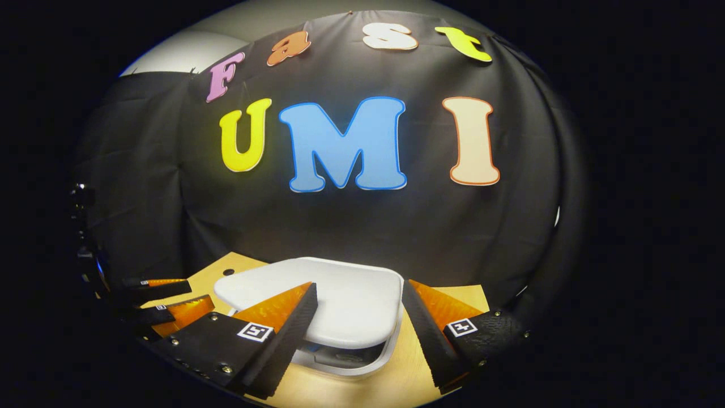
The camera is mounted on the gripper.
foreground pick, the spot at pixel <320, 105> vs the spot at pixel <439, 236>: the spot at pixel <320, 105>
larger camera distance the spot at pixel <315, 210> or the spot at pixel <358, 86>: the spot at pixel <315, 210>
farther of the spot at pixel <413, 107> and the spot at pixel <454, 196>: the spot at pixel <454, 196>
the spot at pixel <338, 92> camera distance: 19 in
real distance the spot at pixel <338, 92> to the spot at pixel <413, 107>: 10 in
